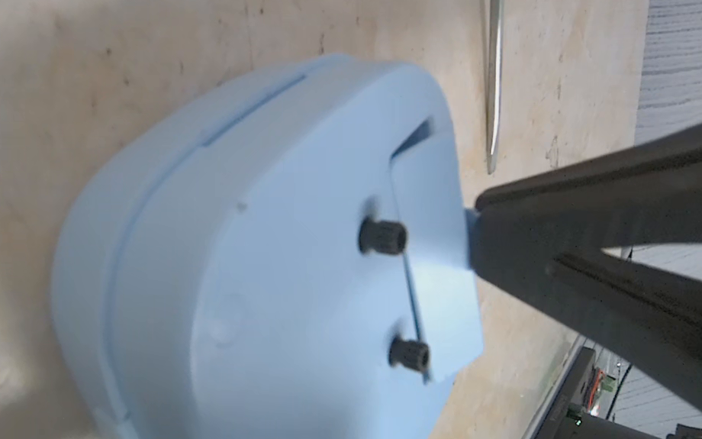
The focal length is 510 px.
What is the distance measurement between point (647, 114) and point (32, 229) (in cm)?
67.7

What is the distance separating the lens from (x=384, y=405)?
0.107m

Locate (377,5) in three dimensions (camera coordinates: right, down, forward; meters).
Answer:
(0.006, -0.060, 0.159)

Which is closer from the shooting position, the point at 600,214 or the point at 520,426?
the point at 600,214

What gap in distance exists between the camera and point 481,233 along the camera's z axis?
0.117 meters

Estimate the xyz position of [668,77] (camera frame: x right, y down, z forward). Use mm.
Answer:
(316, -139, 621)

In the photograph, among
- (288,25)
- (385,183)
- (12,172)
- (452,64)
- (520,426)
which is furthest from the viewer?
(520,426)

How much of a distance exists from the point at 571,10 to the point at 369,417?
1.029 ft

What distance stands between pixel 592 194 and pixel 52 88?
0.323 ft

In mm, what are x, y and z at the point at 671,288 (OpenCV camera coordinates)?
(63, 13, 124)

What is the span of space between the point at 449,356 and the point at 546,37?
0.788 ft

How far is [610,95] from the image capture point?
49.1 centimetres

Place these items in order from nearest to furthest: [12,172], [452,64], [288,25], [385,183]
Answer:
[12,172] → [385,183] → [288,25] → [452,64]

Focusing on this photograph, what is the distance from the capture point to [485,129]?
0.838 ft

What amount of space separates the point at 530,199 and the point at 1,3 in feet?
0.330

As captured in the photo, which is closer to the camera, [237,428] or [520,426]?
[237,428]

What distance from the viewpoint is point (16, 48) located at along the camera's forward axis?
0.070 meters

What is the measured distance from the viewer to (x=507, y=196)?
115 mm

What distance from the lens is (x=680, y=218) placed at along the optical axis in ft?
0.328

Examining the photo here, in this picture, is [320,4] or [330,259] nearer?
[330,259]

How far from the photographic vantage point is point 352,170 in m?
0.089

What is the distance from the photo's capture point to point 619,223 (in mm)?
104

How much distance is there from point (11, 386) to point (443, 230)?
88 mm
